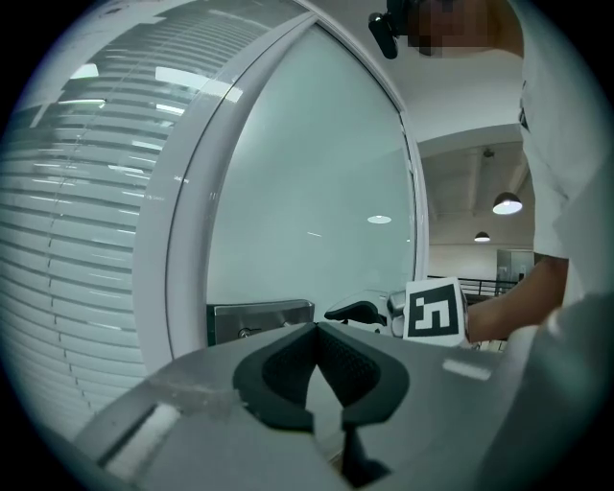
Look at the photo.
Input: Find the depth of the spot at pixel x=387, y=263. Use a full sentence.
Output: The camera sees the spot at pixel x=387, y=263 at a depth of 47.6 cm.
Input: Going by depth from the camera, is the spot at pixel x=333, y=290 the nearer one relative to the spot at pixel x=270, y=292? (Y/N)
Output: N
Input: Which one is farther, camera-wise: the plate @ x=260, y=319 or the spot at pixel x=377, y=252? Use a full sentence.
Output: Ranking the plate @ x=260, y=319 and the spot at pixel x=377, y=252 by depth, the farther comes out as the spot at pixel x=377, y=252.
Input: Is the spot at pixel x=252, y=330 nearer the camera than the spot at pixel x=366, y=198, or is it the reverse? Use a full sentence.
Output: Out of the spot at pixel x=252, y=330 and the spot at pixel x=366, y=198, closest to the camera is the spot at pixel x=252, y=330.
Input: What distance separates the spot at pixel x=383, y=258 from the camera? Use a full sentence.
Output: From the lens, the spot at pixel x=383, y=258 is about 45.3 cm away.
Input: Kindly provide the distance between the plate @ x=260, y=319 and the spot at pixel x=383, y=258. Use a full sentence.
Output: distance from the plate @ x=260, y=319 to the spot at pixel x=383, y=258 is roughly 42.0 cm
